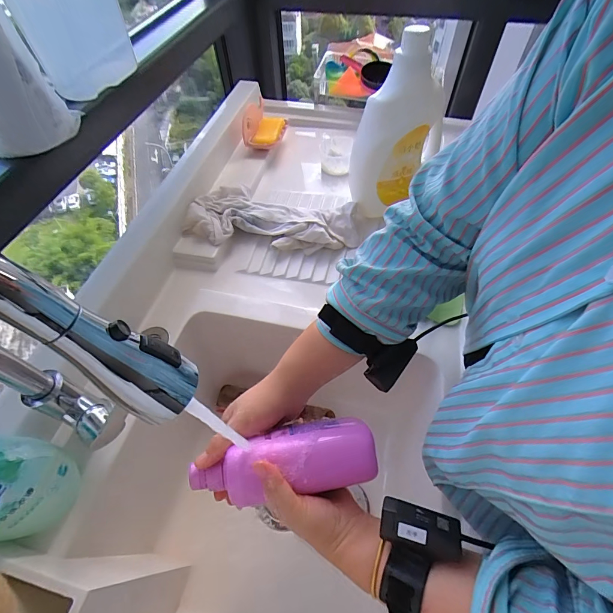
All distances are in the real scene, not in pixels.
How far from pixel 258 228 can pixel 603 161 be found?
55.8 cm

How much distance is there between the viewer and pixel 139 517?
0.516m

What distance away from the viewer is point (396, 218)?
371 millimetres

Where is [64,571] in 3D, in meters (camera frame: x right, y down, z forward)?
(-0.251, 0.275, 0.355)

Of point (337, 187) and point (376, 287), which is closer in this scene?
point (376, 287)

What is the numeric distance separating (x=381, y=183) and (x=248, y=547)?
65.9 cm

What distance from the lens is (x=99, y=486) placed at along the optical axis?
460mm

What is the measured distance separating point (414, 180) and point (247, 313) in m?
0.338

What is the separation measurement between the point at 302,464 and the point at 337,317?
6.38 inches

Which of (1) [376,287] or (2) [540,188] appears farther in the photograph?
(1) [376,287]

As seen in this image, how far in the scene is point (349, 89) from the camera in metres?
0.906

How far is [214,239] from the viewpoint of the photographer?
26.22 inches

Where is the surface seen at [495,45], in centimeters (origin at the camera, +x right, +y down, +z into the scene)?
(46.3, -63.9, 83.8)

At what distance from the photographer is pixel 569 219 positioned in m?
0.208

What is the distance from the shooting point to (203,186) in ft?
2.575

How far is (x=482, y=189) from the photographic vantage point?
0.292m

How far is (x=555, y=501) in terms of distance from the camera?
211 millimetres

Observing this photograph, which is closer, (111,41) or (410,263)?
(410,263)

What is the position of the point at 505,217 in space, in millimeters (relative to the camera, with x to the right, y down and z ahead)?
(151, -68, 260)

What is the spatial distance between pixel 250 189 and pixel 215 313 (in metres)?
0.313

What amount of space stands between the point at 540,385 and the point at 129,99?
705mm

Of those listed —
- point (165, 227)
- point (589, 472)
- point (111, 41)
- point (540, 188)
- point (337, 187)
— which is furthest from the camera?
point (337, 187)

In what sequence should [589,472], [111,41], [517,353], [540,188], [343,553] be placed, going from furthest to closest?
[111,41] > [343,553] > [517,353] > [540,188] > [589,472]
